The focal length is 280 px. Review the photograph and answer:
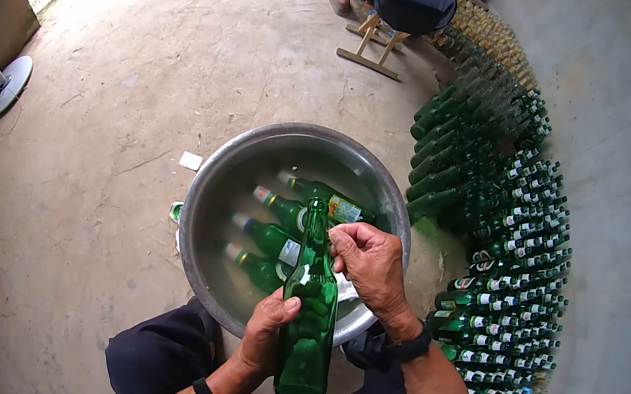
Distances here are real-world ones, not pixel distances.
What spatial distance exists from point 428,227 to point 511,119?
2.501 feet

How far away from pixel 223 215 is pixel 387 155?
68.7cm

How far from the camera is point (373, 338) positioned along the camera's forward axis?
0.33m

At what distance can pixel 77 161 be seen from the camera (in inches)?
26.87

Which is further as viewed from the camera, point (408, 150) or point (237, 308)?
point (408, 150)

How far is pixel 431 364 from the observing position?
0.907 feet

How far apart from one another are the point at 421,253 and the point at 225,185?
2.387 ft

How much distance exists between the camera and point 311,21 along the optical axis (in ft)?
3.77

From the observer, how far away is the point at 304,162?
632mm

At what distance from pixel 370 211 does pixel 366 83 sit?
710 mm

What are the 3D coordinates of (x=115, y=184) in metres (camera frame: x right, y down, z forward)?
(-0.640, -0.039, 0.720)

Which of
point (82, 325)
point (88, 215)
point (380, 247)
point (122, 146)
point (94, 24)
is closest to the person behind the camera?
point (380, 247)

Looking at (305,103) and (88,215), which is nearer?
(88,215)

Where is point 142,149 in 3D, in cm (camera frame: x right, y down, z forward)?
(-56.6, -15.6, 77.2)

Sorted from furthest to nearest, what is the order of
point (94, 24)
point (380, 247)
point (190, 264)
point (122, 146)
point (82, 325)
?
1. point (94, 24)
2. point (122, 146)
3. point (82, 325)
4. point (190, 264)
5. point (380, 247)

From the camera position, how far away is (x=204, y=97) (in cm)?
88.4

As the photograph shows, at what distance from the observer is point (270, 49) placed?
1.03m

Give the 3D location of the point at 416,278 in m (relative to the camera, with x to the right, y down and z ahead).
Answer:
(0.362, 0.289, 0.908)

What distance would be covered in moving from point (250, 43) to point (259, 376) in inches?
45.38

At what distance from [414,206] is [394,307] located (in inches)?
27.39

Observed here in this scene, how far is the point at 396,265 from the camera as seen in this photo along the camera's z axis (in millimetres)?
298

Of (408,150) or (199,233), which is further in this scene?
(408,150)

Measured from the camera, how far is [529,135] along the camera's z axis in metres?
1.22
